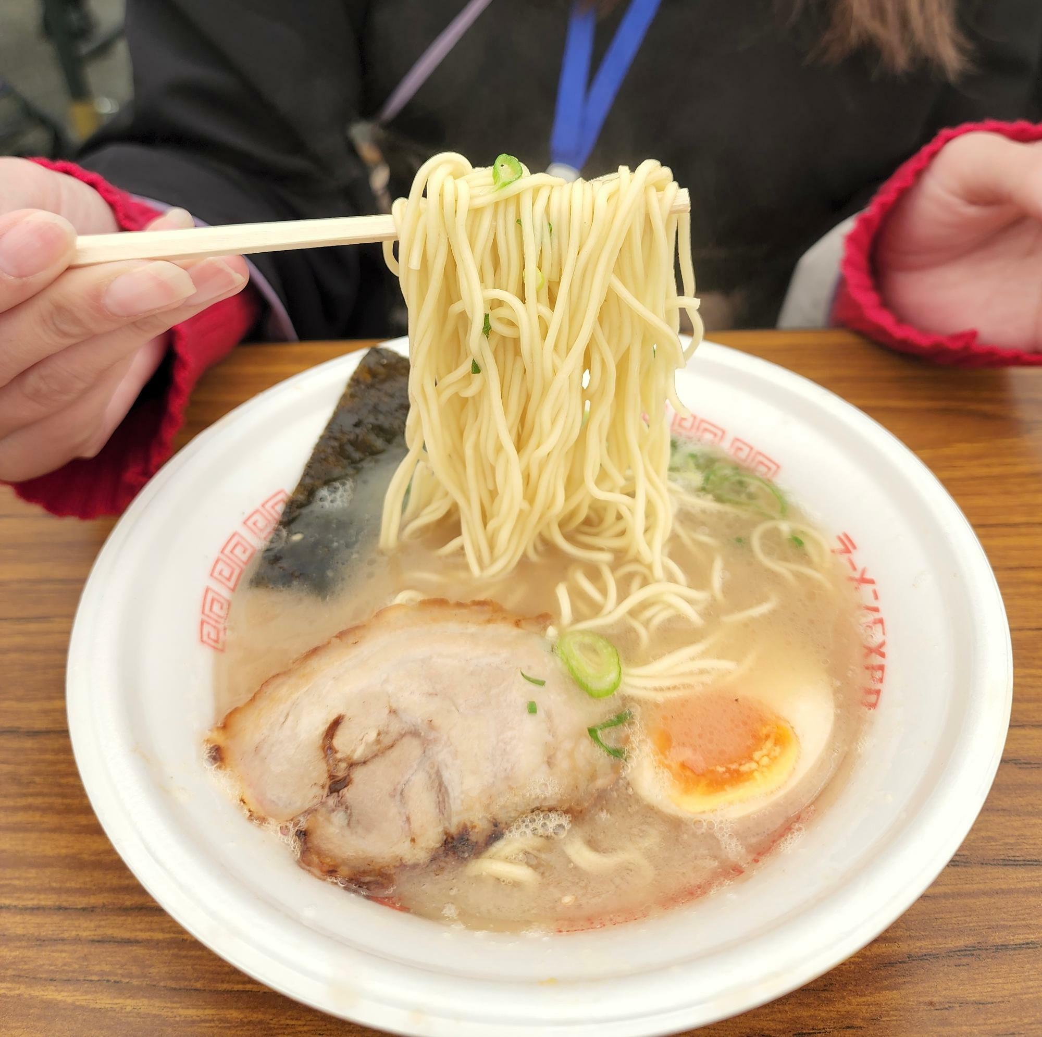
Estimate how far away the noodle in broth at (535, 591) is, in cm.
25.6
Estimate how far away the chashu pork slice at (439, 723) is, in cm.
23.5
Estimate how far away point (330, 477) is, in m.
0.29
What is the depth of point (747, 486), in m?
0.30
